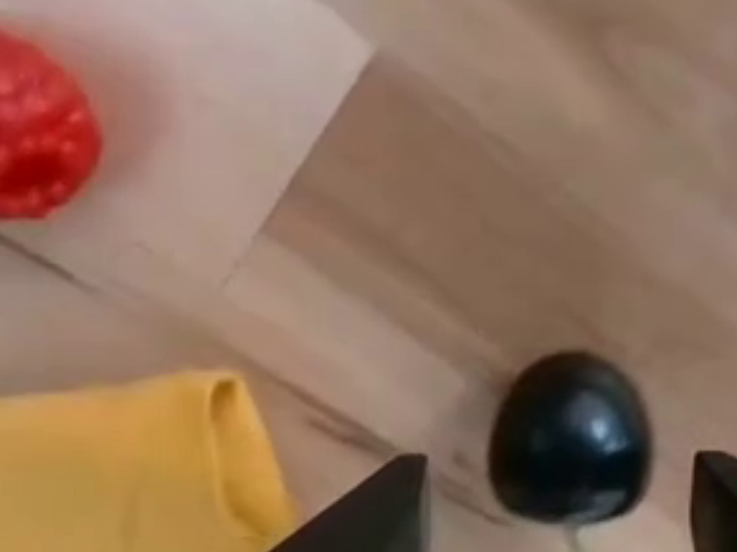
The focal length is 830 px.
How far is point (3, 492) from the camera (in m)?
0.123
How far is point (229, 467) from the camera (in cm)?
12.0
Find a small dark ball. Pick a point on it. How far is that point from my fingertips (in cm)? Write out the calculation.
Where the fingertips would meet: pixel (572, 489), depth ≈ 10.9 cm
Small dark ball: pixel (571, 436), depth ≈ 12.1 cm
Ahead = object depth - fingertip depth = 12.1 - 10.9 = 1.2 cm
Right of the fingertips ≈ 0.1 cm
Down from the fingertips ≈ -0.6 cm
Straight-line distance = √(ahead² + right² + down²) = √(1.2² + 0.1² + (-0.6)²) = 1.3 cm
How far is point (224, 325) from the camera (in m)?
0.128
